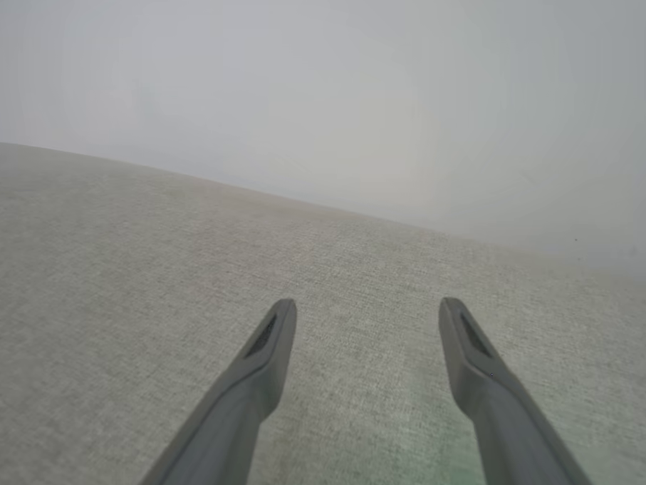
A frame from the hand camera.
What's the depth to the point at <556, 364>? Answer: Approx. 14.9 cm.
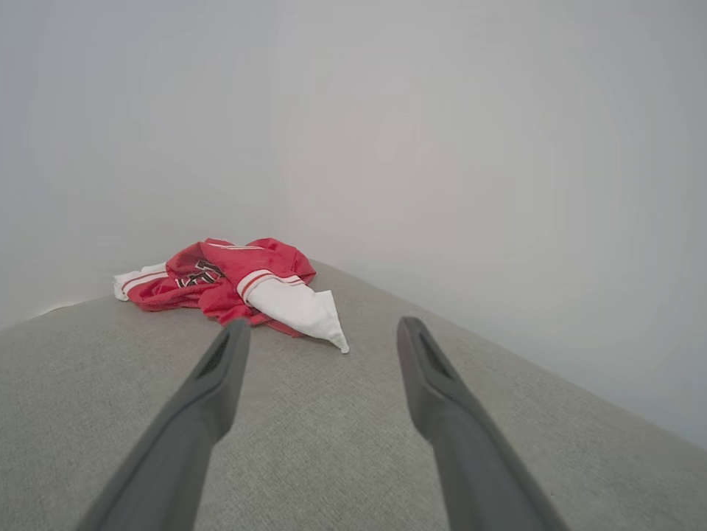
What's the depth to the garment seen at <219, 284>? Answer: Approx. 39.9 cm.
